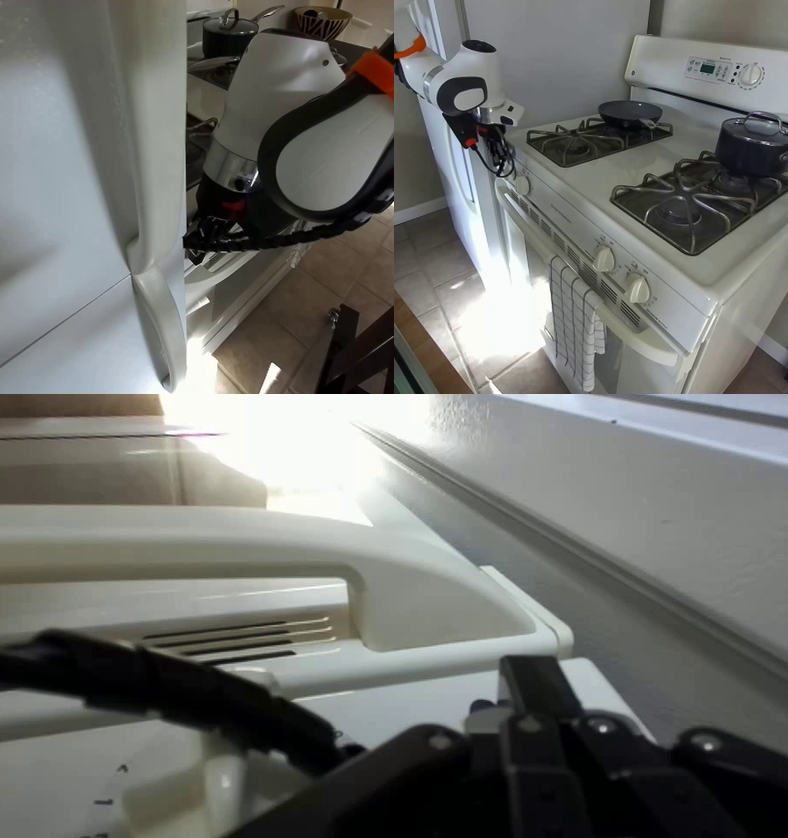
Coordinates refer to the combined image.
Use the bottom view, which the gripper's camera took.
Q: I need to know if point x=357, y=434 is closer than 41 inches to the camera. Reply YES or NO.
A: YES
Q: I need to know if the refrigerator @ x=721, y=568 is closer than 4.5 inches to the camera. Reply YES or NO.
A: NO
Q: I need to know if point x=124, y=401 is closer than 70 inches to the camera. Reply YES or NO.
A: YES
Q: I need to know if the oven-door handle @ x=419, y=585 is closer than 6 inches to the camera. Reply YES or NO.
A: NO
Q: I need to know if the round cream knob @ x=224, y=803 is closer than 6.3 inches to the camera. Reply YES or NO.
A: YES
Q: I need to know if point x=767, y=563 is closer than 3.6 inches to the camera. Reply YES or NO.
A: NO
